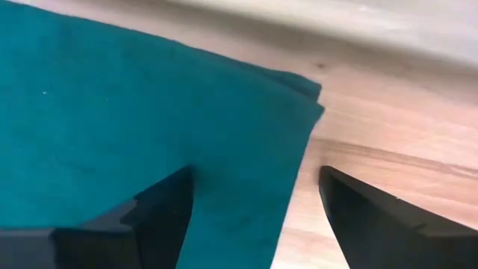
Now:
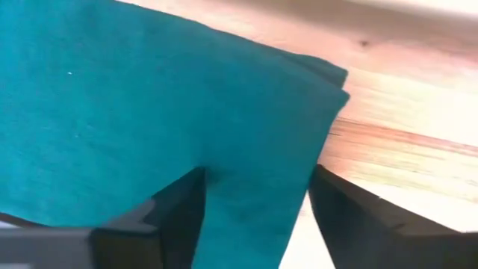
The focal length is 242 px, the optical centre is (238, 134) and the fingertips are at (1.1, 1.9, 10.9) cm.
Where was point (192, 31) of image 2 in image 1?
[168, 49]
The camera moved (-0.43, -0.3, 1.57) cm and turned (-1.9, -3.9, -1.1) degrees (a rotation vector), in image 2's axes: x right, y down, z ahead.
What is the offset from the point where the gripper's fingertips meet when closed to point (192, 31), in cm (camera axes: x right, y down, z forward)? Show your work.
In image 1: (168, 49)
Lens distortion: small
Corrected for the turn = (168, 49) rotated by (1.9, 3.9, 1.1) degrees = (186, 40)
Parallax in y = 40 − 31 = 9 px, too small to triangulate
Depth ≈ 9.9 cm
Right of the camera = (x − centre x) × depth / focal length = (192 − 238) × 9.9 / 242 = -1.9 cm
Down from the camera = (y − centre y) × depth / focal length = (31 − 134) × 9.9 / 242 = -4.2 cm
Offset = (right, down, depth) − fingertips = (-1.9, -4.2, 9.9) − (1.1, 1.9, 10.9) = (-3.0, -6.1, -1.0) cm
Between the fingers? no
